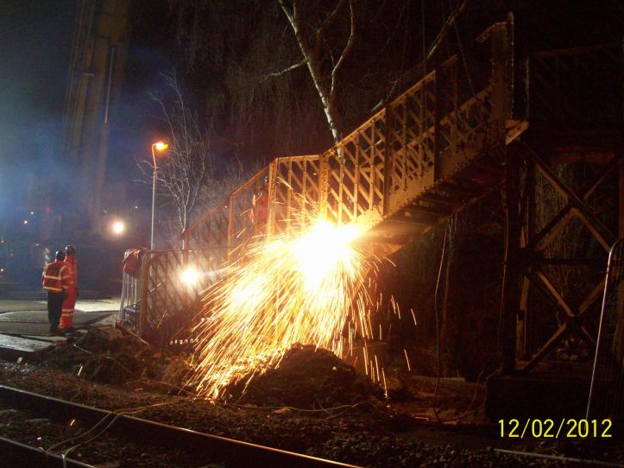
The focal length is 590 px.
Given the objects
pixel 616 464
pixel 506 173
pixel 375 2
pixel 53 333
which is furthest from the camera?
pixel 375 2

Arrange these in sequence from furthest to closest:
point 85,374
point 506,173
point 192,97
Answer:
point 192,97
point 85,374
point 506,173

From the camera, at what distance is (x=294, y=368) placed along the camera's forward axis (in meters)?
8.49

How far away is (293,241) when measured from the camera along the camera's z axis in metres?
10.4

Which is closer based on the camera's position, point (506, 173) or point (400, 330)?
point (506, 173)

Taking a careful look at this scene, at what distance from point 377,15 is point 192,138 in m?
13.0

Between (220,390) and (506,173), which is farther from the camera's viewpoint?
(220,390)

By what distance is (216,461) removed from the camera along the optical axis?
597 centimetres

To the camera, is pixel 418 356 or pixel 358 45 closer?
pixel 418 356

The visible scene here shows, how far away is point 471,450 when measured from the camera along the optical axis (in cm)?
602

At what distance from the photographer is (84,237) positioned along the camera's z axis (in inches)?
1168

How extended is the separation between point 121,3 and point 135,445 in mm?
18500

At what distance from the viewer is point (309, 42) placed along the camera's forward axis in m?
16.2

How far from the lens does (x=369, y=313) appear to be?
436 inches

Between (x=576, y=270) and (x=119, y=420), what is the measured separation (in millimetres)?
9851

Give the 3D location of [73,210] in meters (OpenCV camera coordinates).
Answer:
(-12.37, -1.23, 30.53)

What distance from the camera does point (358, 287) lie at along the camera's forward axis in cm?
1062

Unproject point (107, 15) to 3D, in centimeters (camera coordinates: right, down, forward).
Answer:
(-741, -793, 2130)

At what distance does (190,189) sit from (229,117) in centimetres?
533

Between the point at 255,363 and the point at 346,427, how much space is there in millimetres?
2308

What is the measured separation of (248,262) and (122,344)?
301 cm

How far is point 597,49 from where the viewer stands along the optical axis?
756cm

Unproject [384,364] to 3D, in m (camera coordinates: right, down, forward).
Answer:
(1.29, 2.33, 10.53)
